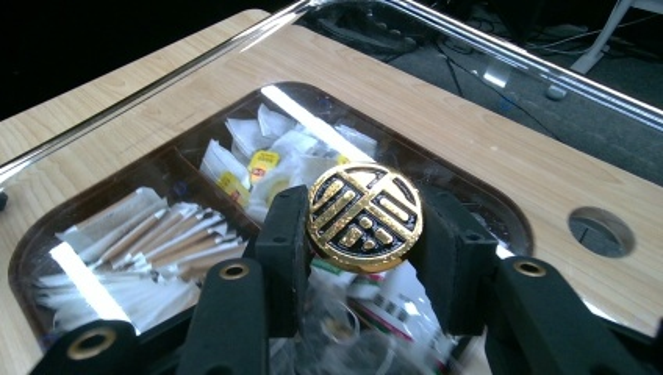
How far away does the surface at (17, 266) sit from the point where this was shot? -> Depth: 20.5 centimeters.
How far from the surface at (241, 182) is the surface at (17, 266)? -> I get 14.4 centimeters.
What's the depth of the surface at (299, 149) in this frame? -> That's 26.9 centimeters.
